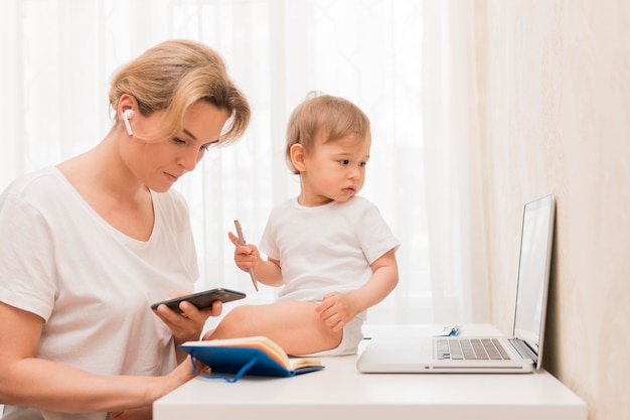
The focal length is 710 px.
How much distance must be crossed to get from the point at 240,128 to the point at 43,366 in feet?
1.98

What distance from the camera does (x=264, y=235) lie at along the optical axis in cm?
157

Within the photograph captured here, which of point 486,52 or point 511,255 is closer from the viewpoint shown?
point 511,255

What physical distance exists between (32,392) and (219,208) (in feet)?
4.90

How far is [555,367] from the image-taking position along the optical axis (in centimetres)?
114

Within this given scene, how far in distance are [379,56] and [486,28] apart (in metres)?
0.40

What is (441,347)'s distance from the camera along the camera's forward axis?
130cm

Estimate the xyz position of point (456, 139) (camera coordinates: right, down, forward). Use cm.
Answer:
(50, -25, 248)

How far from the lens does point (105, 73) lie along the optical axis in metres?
2.71

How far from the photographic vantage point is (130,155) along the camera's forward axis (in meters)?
1.35

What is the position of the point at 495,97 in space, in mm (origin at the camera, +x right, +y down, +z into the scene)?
(497, -310, 1940)

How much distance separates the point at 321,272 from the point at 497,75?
2.75ft

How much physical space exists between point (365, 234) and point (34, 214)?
0.62 metres

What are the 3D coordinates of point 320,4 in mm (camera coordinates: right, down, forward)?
(21, -764, 2623)

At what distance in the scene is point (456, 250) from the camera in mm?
2492

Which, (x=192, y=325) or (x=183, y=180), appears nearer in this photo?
(x=192, y=325)

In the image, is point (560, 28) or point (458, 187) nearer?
point (560, 28)

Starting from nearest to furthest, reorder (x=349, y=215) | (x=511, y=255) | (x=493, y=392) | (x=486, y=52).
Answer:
(x=493, y=392) < (x=349, y=215) < (x=511, y=255) < (x=486, y=52)

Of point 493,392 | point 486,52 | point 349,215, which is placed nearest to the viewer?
point 493,392

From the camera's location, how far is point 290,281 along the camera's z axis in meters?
1.44

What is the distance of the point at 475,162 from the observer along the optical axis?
245cm

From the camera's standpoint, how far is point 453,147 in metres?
2.49

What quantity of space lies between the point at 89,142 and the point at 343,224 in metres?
1.61
